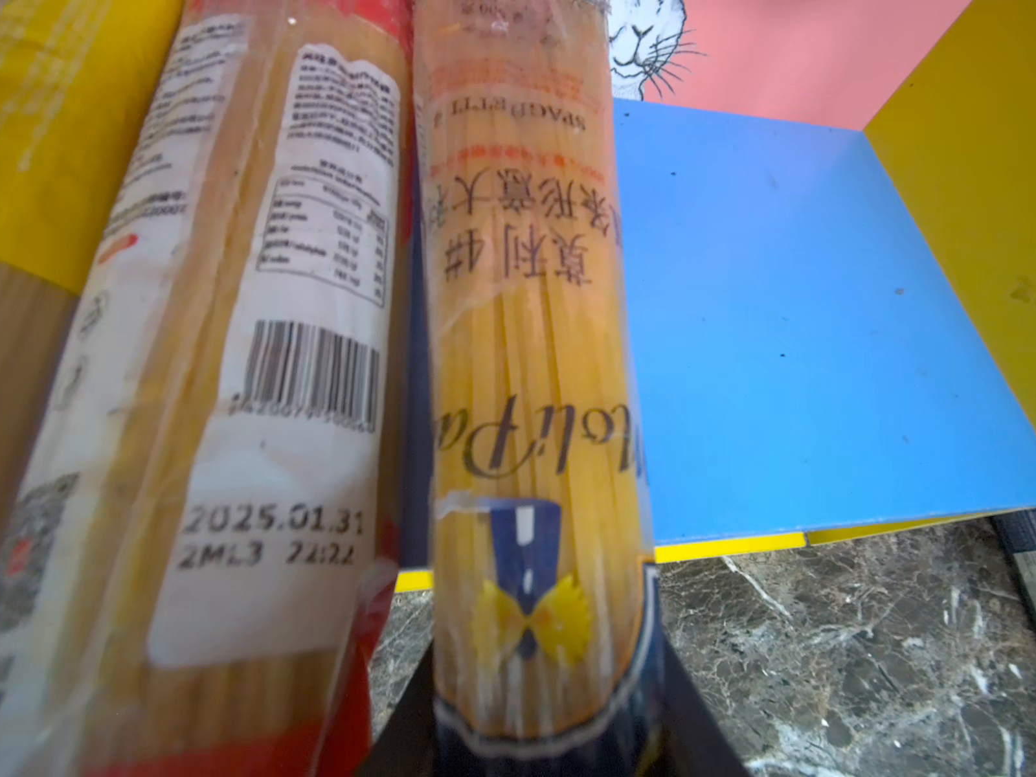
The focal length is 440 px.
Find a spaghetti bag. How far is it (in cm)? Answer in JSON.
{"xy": [188, 554], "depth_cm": 7.0}
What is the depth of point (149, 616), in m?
0.066
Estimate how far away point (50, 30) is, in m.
0.123
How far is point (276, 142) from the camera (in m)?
0.108
